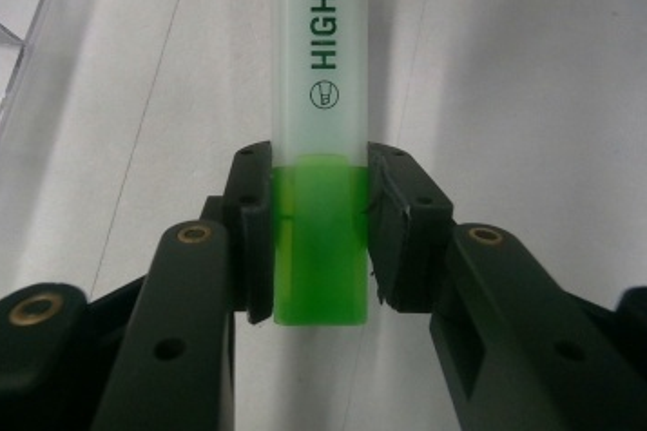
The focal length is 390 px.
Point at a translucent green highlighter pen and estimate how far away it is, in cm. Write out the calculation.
Position in the image: (319, 64)
Endpoints: (274, 160), (365, 160)
Span in pixels = 365 - 274 = 91 px
Actual span: about 2.1 cm
Distance from the camera = focal length * actual span / span in pixels = 390 * 2.1 / 91 = 9.0 cm
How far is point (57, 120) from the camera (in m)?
0.149
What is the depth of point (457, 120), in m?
0.133
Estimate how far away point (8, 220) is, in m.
0.144
